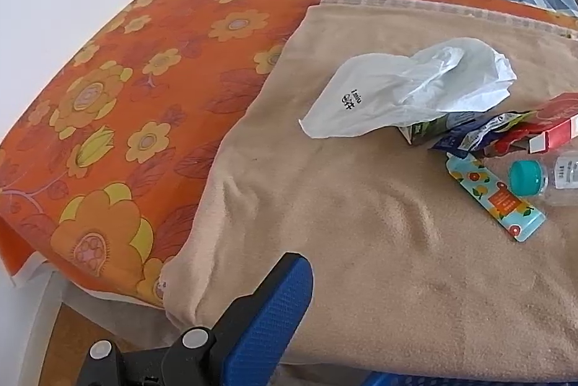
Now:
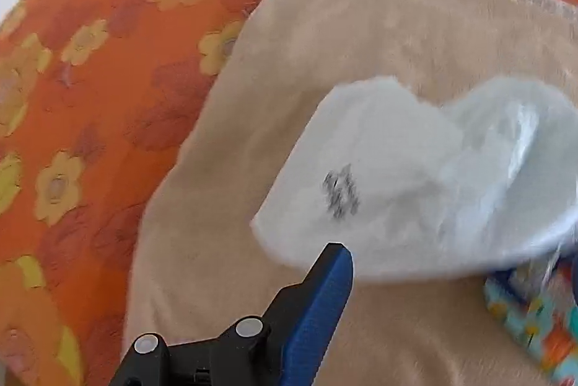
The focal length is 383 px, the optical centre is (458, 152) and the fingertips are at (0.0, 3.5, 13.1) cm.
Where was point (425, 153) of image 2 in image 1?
[394, 70]
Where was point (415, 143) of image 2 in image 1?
[389, 67]
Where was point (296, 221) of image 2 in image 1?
[325, 116]
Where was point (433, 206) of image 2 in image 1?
[400, 91]
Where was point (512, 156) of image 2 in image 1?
[444, 65]
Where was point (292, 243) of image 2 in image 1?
[323, 125]
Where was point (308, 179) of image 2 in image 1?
[332, 100]
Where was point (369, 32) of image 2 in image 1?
[367, 43]
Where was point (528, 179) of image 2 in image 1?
[456, 78]
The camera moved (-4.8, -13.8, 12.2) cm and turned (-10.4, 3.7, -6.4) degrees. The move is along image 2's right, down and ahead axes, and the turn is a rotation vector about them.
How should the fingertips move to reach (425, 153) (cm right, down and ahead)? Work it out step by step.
In image 1: (394, 70)
Lens distortion: small
Without the rotation = (394, 70) rotated by (10.4, -3.7, 6.4) degrees = (378, -17)
Parallax in y = -17 − 153 = -170 px
Pixels from centre = -17 − 152 = -169 px
Depth = (focal length × move down − pixels from centre × move ahead) ÷ parallax = (383 × (-13.8) − (-169) × 12.2) ÷ (-170) = (-5285.4 − (-2061.8)) ÷ (-170) = -3223.6 ÷ (-170) = 19.0 cm
Right of the camera = (x − centre x) × depth ÷ focal length = (425 − 458) × 19.0 ÷ 383 = -1.6 cm
Down from the camera = (y − centre y) × depth ÷ focal length = (153 − 152) × 19.0 ÷ 383 = 0.0 cm
Offset = (right, down, depth) − fingertips = (-1.6, 0.0, 19.0) − (0.0, 3.5, 13.1) = (-1.6, -3.5, 5.9) cm
Would the fingertips close on that exact spot? no
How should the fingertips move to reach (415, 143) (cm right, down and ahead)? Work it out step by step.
In image 1: (389, 67)
Lens distortion: small
Without the rotation = (389, 67) rotated by (10.4, -3.7, 6.4) degrees = (373, -21)
Parallax in y = -21 − 143 = -164 px
Pixels from centre = -21 − 152 = -173 px
Depth = (focal length × move down − pixels from centre × move ahead) ÷ parallax = (383 × (-13.8) − (-173) × 12.2) ÷ (-164) = (-5285.4 − (-2110.6)) ÷ (-164) = -3174.8 ÷ (-164) = 19.4 cm
Right of the camera = (x − centre x) × depth ÷ focal length = (415 − 458) × 19.4 ÷ 383 = -2.2 cm
Down from the camera = (y − centre y) × depth ÷ focal length = (143 − 152) × 19.4 ÷ 383 = -0.5 cm
Offset = (right, down, depth) − fingertips = (-2.2, -0.5, 19.4) − (0.0, 3.5, 13.1) = (-2.2, -4.0, 6.3) cm
Would the fingertips close on that exact spot? no
